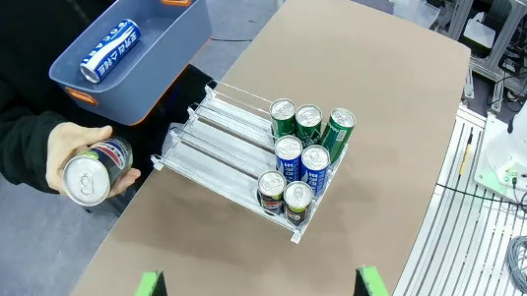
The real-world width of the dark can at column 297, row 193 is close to 2 inches.
